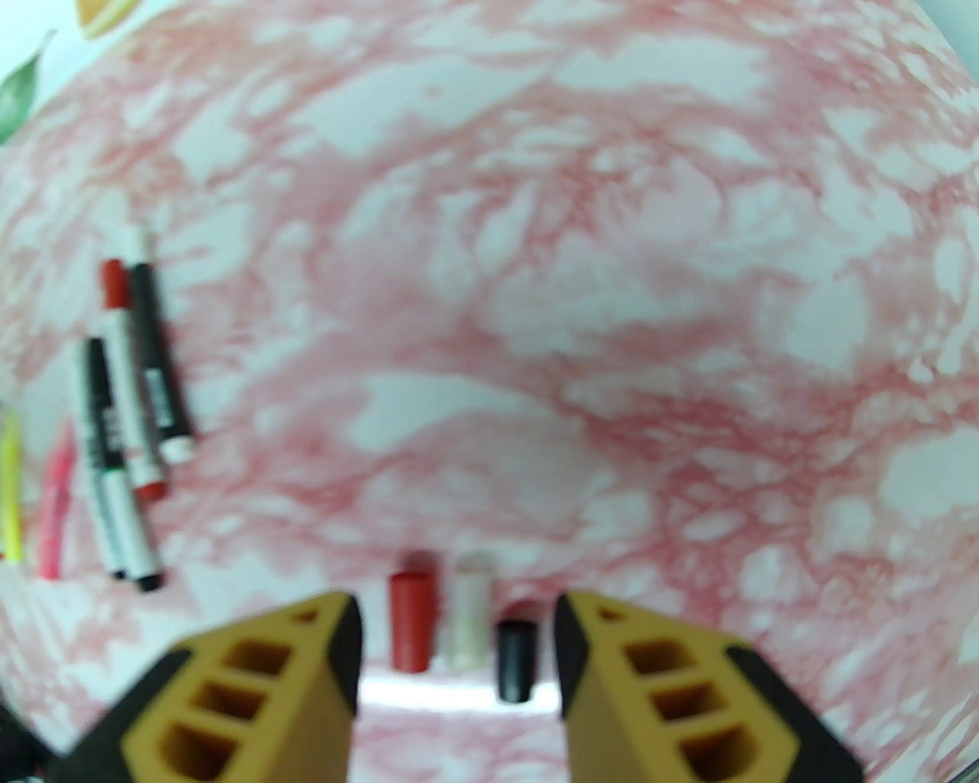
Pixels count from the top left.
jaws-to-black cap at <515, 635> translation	Right 0.017 m, then down 0.067 m, then forward 0.039 m
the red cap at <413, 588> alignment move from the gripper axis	Left 0.018 m, then down 0.059 m
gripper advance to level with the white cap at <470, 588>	0.055 m
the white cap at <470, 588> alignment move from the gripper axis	Right 0.002 m, then down 0.060 m
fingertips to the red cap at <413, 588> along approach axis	0.055 m
